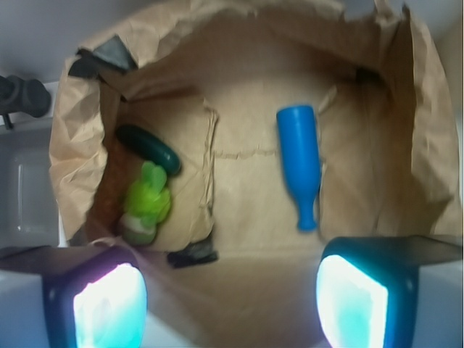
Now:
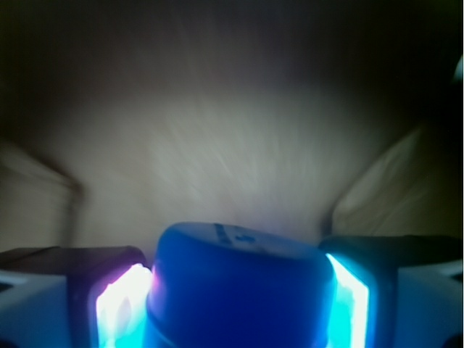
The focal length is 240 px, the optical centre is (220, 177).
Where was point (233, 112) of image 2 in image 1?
[275, 80]
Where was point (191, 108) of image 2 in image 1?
[259, 79]
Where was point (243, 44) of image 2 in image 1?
[279, 56]
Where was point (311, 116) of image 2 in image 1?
[304, 80]
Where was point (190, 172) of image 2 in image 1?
[260, 104]
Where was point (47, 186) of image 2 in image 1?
[203, 113]
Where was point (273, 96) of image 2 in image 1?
[290, 73]
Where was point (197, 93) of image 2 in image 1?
[261, 74]
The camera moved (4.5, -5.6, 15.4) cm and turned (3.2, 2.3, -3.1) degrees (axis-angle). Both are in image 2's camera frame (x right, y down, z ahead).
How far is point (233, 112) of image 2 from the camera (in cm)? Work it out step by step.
Match in image 1: (275, 80)
Lens distortion: small
With the camera's turn undone = (275, 80) rotated by (-3.2, -2.3, 3.1) degrees = (269, 99)
Disparity in x = 269 - 233 = 36 px
Pixels from centre = 269 - 220 = 49 px
Depth = (focal length * move right - pixels from centre * move ahead) / disparity = (240 * 4.5 - 49 * 15.4) / 36 = (1080 - 754.6) / 36 = 325.4 / 36 = 9.0 cm
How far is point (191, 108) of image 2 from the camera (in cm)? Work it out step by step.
Match in image 1: (259, 79)
Lens distortion: small
With the camera's turn undone = (259, 79) rotated by (-3.2, -2.3, 3.1) degrees = (253, 97)
Disparity in x = 253 - 191 = 62 px
Pixels from centre = 253 - 220 = 33 px
Depth = (focal length * move right - pixels from centre * move ahead) / disparity = (240 * 4.5 - 33 * 15.4) / 62 = (1080 - 508.2) / 62 = 571.8 / 62 = 9.2 cm
